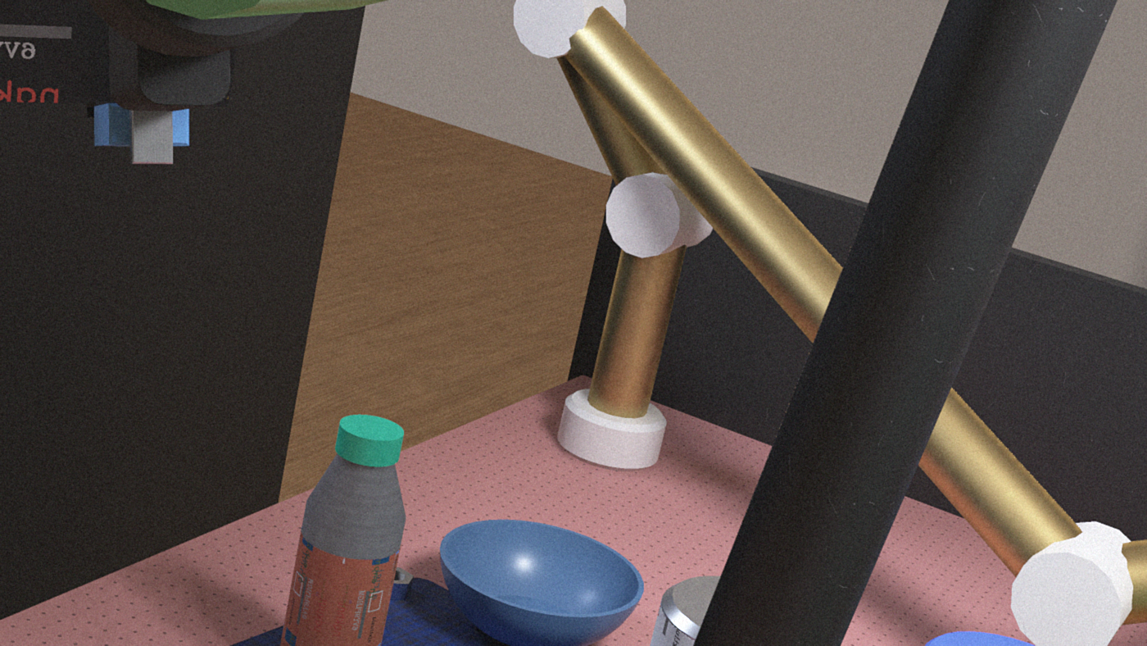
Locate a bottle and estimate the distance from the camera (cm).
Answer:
(349,541), 79.6 cm

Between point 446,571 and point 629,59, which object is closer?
point 446,571

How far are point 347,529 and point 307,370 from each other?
2618mm

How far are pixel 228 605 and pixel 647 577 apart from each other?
0.26 m

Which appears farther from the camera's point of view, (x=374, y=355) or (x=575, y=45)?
(x=374, y=355)

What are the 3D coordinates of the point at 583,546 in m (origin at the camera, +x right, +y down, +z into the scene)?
(0.006, 0.126, 0.986)

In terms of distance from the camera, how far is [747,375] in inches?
51.77

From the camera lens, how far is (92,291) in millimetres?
1253

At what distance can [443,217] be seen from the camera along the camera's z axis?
4718 mm

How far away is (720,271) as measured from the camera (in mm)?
1311

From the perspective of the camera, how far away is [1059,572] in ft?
2.87

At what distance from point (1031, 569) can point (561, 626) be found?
9.43 inches

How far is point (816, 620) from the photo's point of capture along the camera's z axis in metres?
0.58

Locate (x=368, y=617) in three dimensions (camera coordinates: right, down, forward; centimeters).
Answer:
(-9.6, 13.7, 81.4)

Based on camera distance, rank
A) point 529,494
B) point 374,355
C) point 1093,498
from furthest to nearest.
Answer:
1. point 374,355
2. point 1093,498
3. point 529,494

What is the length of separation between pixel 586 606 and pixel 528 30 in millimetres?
410

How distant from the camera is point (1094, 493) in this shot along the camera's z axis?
1.21 meters

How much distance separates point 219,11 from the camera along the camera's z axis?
38.2 cm
